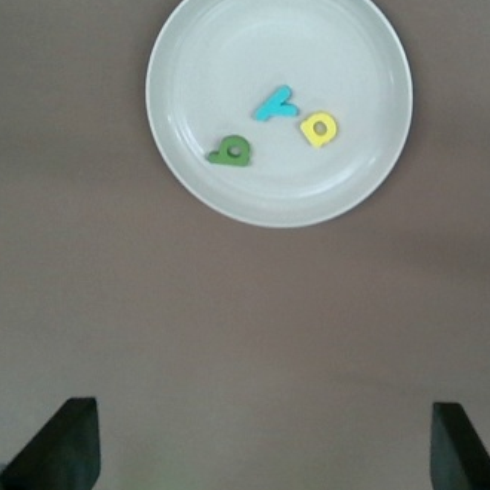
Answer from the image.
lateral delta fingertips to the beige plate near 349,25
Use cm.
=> Right by 4.3 cm
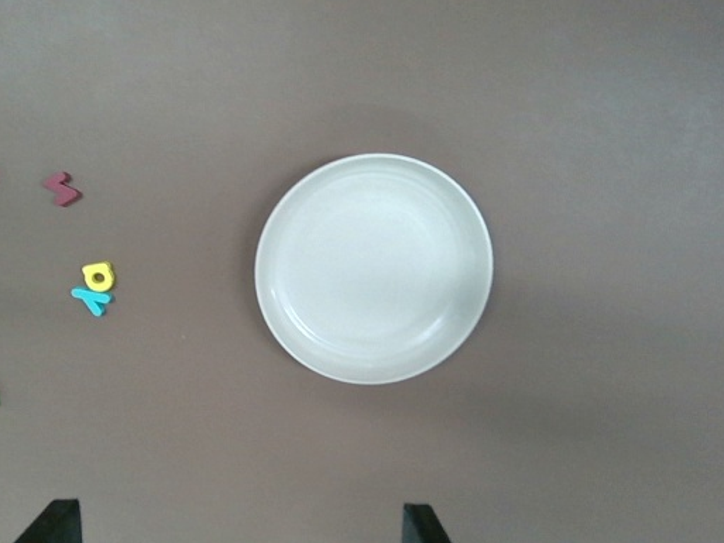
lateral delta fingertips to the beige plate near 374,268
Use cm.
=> Right by 9.4 cm
